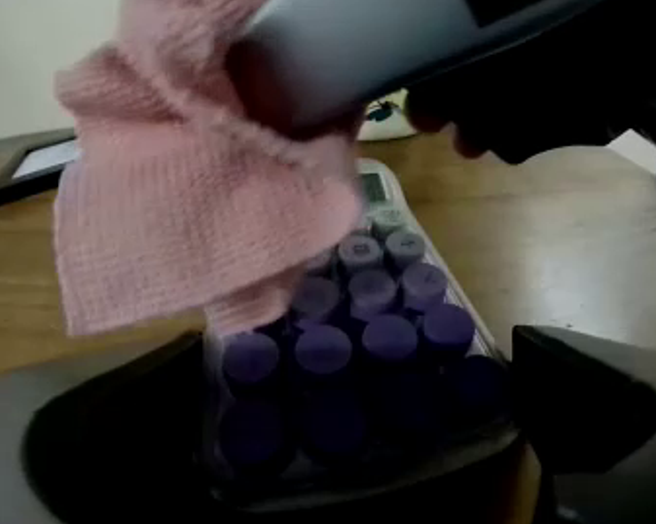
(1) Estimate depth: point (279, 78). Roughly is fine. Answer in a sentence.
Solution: As far as I can tell, point (279, 78) is 59 millimetres from the camera.
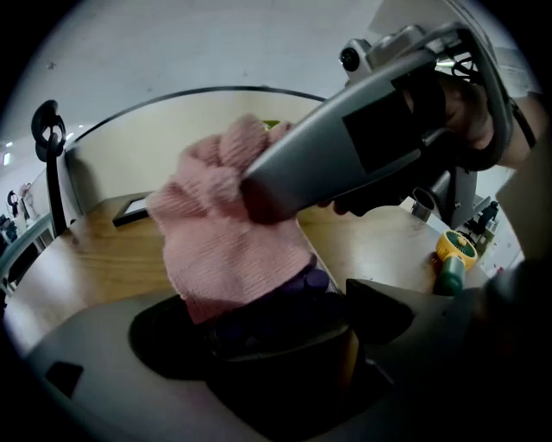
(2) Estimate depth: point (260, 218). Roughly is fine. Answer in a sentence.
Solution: As far as I can tell, point (260, 218) is 69 millimetres from the camera.
